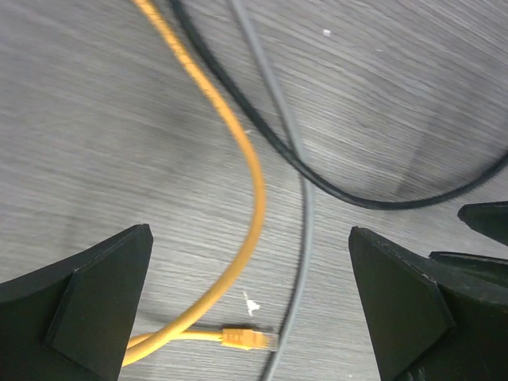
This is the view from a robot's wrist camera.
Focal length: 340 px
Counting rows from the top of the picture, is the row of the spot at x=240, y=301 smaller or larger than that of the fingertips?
Larger.
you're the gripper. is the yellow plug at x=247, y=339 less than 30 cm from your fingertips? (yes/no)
Yes.
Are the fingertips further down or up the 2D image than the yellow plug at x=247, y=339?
Up.
